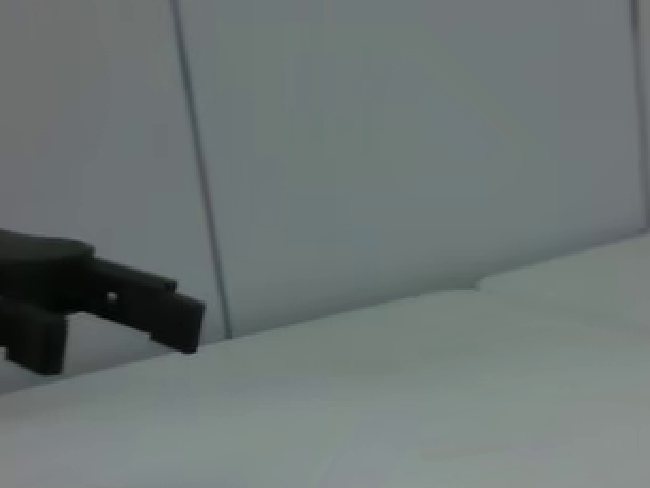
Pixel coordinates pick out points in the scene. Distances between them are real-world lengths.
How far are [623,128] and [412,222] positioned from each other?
0.635ft

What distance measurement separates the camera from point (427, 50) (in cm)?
94.3

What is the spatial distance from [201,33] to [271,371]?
234mm

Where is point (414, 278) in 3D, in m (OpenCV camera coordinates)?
(0.068, 0.026, 0.976)

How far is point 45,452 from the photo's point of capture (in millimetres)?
729

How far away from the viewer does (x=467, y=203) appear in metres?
0.982

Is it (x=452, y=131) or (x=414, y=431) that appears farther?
(x=452, y=131)

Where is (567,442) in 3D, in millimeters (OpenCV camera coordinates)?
(121, 99, 646)

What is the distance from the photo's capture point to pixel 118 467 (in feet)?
2.261

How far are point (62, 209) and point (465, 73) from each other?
1.029 feet

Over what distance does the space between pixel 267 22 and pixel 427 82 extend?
13.3cm

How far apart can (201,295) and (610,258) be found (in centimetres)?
33.4

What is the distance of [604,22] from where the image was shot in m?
0.998

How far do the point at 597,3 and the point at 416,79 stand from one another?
0.161m

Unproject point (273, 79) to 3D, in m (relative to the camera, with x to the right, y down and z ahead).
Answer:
(-0.036, -0.114, 0.900)

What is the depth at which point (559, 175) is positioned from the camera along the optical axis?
39.75 inches

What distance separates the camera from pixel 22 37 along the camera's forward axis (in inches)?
32.59

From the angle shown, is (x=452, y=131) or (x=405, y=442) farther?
(x=452, y=131)

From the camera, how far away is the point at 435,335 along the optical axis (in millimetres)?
872

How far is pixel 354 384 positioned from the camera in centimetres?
78.5

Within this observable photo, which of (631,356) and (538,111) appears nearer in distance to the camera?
(631,356)
